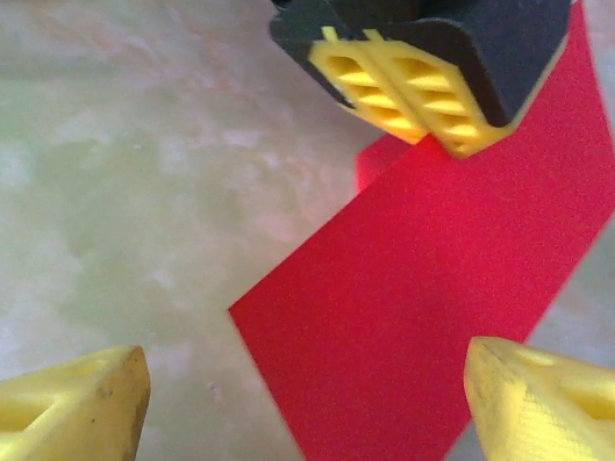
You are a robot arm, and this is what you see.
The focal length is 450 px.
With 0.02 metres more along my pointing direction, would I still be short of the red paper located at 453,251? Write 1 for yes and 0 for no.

1

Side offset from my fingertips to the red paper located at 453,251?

Right: 0.045 metres.

